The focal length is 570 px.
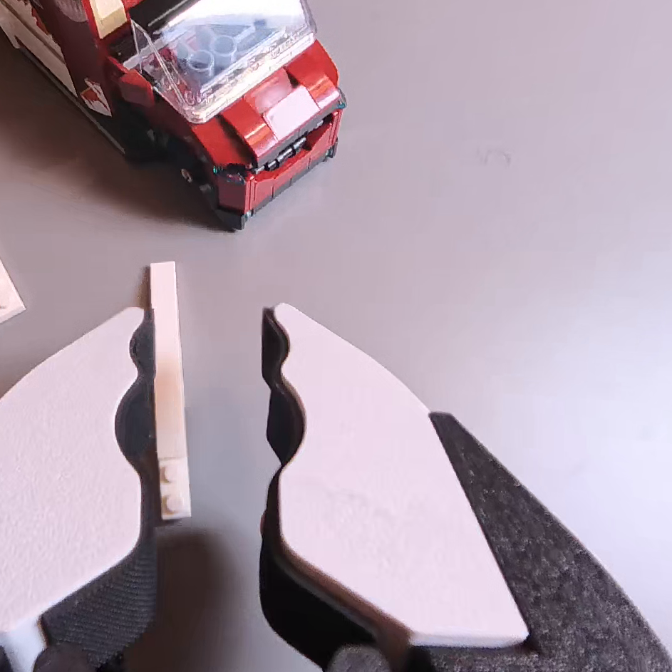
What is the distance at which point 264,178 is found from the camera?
0.567ft

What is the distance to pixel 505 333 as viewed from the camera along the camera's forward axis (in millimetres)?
191

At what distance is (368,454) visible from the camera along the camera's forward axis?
8.9cm

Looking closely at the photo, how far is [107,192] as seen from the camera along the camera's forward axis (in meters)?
0.185

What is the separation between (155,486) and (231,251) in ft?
0.259

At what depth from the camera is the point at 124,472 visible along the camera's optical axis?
77 mm

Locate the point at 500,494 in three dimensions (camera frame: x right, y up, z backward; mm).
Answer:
(21, -22, -86)

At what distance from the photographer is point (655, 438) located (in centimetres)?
18.7

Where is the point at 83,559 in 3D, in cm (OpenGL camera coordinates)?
(-3.1, -2.7, -6.4)

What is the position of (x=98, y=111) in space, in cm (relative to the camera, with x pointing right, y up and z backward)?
(-8.1, 7.6, -18.2)

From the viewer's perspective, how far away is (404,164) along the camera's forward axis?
8.16 inches

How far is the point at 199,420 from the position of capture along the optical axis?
0.165 m

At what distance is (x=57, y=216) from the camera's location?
0.179m
